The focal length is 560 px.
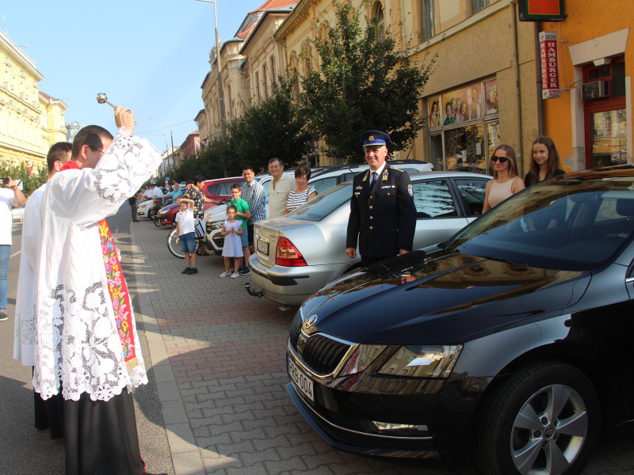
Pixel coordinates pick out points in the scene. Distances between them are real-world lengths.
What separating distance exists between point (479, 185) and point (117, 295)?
15.5ft

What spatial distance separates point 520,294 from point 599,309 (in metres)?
0.40

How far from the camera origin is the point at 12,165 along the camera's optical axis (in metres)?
58.4

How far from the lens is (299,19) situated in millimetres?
27938

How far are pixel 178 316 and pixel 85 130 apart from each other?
178 inches

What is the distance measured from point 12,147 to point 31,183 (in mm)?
23945

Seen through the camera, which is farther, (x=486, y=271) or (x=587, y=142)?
(x=587, y=142)

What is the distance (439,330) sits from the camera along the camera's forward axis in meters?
2.72

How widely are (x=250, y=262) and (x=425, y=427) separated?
14.1 feet

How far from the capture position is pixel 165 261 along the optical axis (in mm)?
12625

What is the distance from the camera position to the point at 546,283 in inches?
115

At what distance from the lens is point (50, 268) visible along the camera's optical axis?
2.67 m

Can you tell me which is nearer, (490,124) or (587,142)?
(587,142)

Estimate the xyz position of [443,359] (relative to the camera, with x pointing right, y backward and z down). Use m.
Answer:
(0.60, -2.65, 0.58)

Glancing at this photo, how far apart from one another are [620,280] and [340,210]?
141 inches

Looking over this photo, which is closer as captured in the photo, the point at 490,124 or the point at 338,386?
the point at 338,386

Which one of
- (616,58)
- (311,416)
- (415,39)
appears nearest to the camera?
(311,416)

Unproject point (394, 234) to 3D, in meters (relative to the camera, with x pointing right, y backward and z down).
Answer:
(0.72, -5.14, -0.03)

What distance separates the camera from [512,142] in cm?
1263

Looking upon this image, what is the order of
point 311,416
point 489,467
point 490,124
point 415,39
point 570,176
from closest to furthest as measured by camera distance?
1. point 489,467
2. point 311,416
3. point 570,176
4. point 490,124
5. point 415,39

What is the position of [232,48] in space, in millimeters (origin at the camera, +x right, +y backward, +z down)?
(-7522, -49500, -16845)

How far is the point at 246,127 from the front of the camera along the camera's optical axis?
909 inches

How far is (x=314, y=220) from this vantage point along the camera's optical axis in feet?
20.4
